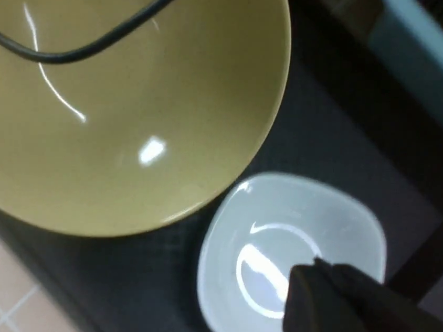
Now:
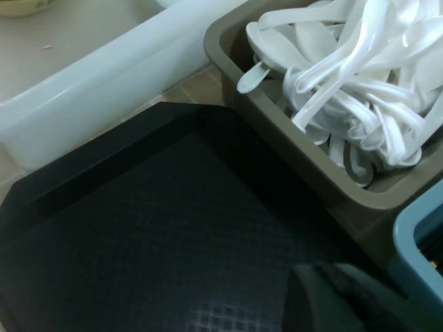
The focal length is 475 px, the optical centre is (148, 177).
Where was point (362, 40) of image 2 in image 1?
out of view
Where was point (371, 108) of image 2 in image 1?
out of view
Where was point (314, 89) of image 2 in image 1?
out of view
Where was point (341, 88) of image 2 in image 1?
out of view
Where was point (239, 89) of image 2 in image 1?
out of view
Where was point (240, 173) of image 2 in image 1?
out of view
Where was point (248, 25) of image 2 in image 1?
out of view
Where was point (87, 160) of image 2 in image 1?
out of view
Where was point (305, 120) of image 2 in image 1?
out of view
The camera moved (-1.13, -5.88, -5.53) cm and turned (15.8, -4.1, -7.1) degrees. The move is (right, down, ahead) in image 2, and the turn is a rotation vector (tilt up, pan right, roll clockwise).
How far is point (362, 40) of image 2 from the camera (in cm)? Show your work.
In image 1: out of view, so can't triangulate
Estimated depth ≈ 43.0 cm
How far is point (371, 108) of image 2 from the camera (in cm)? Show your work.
In image 1: out of view, so can't triangulate
Estimated depth ≈ 42.6 cm
